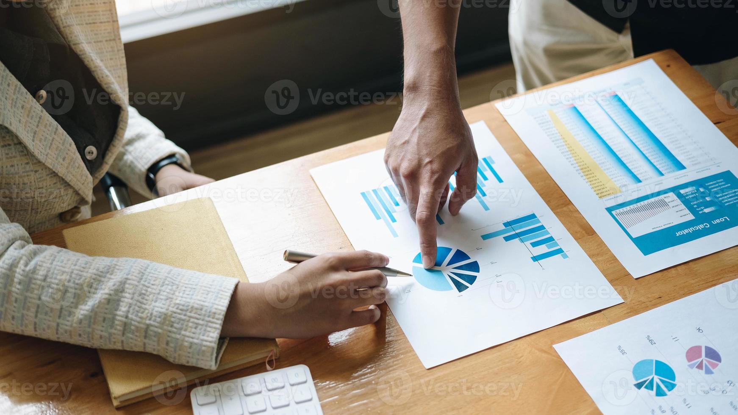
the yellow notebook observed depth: 0.89 meters
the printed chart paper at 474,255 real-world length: 0.33 meters
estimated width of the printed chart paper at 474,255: 0.22 meters
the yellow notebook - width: 0.18 meters
